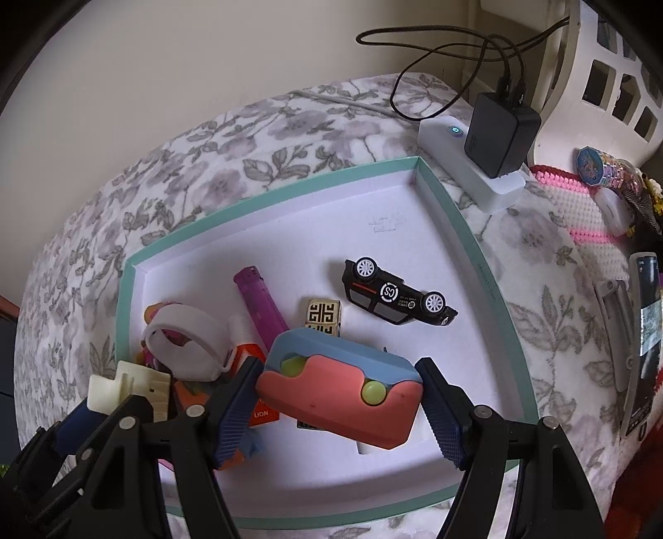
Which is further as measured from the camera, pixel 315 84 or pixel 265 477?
pixel 315 84

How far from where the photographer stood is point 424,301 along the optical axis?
0.438ft

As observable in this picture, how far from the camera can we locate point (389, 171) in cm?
19.1

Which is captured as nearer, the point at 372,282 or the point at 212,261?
the point at 372,282

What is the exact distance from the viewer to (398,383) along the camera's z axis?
0.099 m

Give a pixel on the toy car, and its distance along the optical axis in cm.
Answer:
(396, 297), 13.9 cm

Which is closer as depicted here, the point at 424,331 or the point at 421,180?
the point at 424,331

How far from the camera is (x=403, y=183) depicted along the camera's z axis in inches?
8.01

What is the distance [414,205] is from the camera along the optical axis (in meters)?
0.196

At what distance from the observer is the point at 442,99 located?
0.865ft

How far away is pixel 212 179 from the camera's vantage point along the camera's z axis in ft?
0.822

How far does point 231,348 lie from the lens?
0.146 m

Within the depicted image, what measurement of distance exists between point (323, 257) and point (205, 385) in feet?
0.402

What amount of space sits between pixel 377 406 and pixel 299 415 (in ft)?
0.108

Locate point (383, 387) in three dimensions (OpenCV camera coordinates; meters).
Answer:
(0.020, 0.040, 0.100)

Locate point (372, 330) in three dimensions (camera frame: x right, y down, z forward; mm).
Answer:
(24, 25, 164)

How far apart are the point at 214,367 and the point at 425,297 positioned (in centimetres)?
12.8

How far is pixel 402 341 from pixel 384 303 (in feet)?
0.110
